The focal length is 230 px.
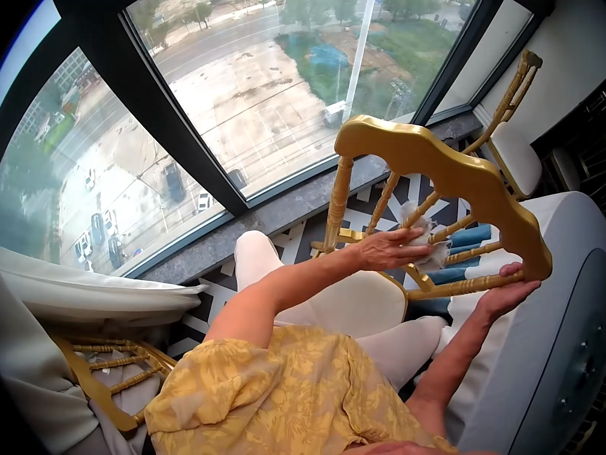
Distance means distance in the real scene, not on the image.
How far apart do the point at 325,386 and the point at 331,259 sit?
0.246 m

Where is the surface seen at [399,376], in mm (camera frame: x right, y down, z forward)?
(249, 404, 491)

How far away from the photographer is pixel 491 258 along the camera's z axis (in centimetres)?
60.8

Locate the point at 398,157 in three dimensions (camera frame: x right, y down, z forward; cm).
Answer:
(13.1, -9.6, 29.1)

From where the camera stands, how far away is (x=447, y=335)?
0.560 meters

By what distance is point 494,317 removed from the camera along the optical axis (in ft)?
0.928

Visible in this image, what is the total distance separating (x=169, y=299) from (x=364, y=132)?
34.58 inches

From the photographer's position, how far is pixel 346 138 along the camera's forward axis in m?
0.283

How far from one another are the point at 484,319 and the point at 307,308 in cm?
42.6

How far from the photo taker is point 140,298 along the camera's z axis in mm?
615

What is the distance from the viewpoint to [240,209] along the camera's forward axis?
944mm

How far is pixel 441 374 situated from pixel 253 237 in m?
0.632

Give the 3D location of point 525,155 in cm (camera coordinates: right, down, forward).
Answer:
(113.9, -37.1, 73.1)

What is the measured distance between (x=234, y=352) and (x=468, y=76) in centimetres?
195.4

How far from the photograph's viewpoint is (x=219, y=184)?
2.291ft

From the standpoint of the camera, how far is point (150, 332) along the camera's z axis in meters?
0.752

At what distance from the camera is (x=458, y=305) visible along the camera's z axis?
1.876 feet

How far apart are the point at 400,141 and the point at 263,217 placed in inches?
31.50
